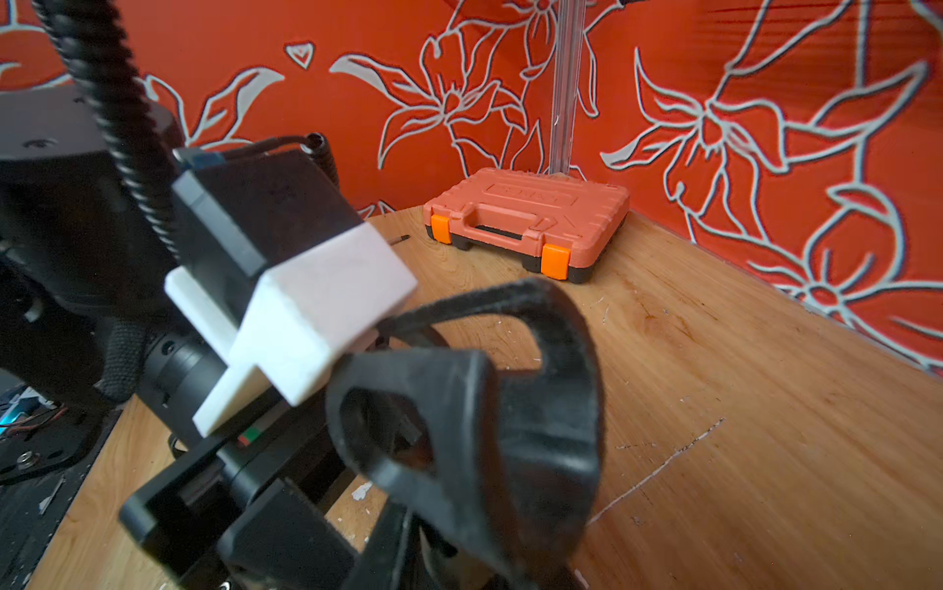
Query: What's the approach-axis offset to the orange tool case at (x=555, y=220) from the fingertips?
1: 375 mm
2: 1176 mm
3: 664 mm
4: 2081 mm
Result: 1
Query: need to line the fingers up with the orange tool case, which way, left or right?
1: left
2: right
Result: 2
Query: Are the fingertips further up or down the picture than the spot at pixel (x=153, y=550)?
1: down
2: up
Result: 2
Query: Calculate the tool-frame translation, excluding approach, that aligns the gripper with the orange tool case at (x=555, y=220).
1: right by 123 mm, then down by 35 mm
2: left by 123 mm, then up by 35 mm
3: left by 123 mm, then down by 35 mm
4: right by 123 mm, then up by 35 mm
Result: 1
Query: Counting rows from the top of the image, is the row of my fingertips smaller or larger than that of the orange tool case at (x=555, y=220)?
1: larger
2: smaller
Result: 1
